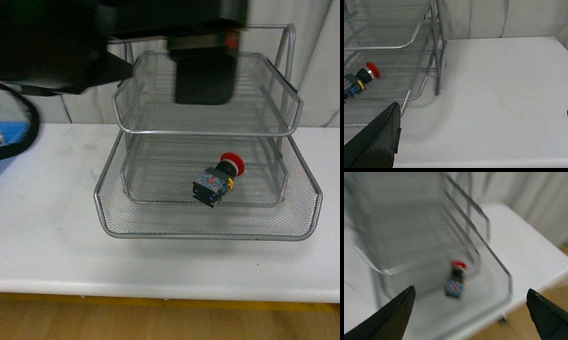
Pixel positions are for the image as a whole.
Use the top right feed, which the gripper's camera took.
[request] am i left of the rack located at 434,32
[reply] No
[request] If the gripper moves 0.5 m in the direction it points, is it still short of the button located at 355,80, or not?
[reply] No
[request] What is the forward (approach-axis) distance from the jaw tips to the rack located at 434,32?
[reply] About 38.3 cm
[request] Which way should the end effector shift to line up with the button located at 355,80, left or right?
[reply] Left
